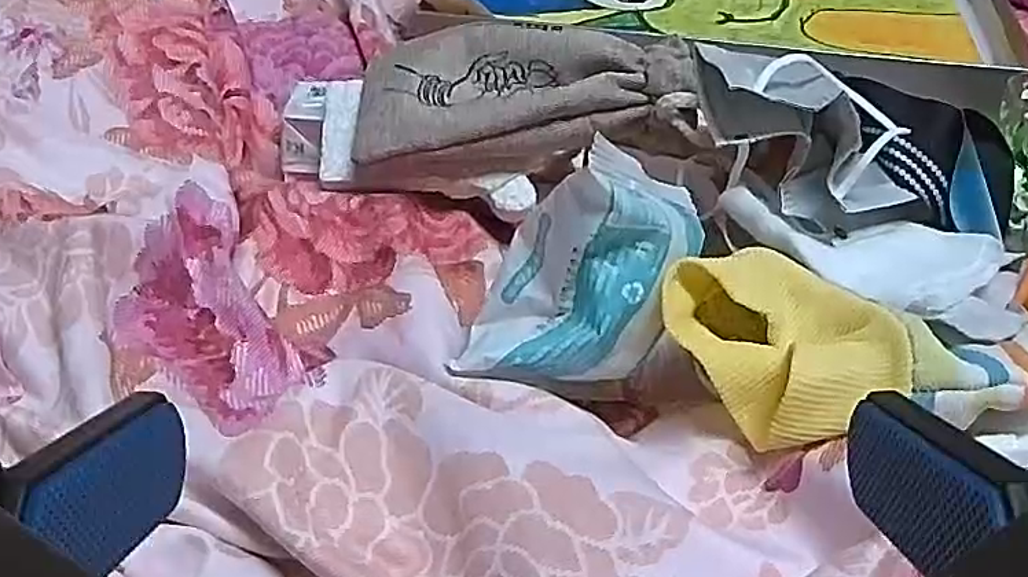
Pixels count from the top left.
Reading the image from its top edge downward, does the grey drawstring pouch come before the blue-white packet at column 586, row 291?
yes

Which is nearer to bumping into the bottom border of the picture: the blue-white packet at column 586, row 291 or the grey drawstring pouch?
the blue-white packet

